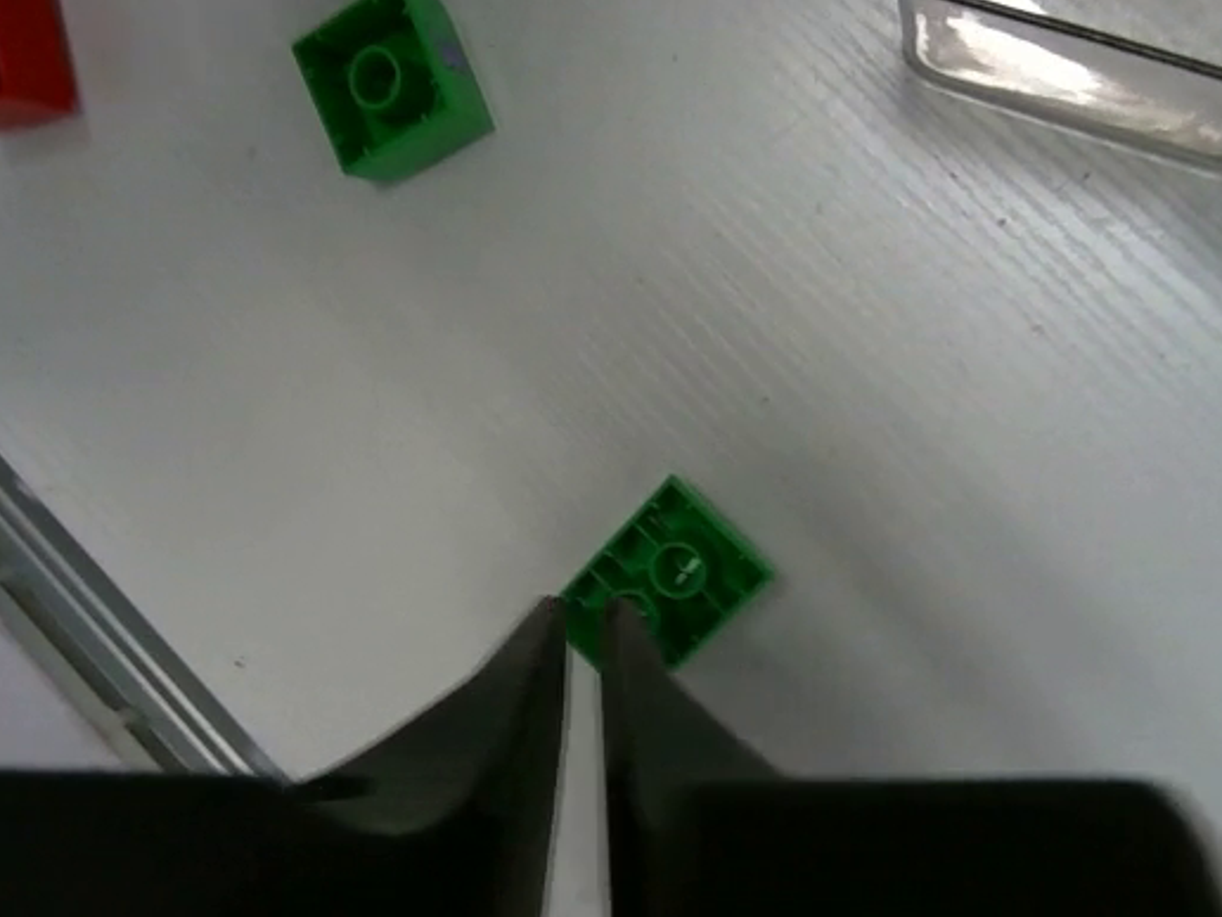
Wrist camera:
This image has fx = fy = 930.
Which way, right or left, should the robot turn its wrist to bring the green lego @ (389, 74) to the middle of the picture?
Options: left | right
left
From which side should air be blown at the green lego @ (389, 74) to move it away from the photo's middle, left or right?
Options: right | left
right
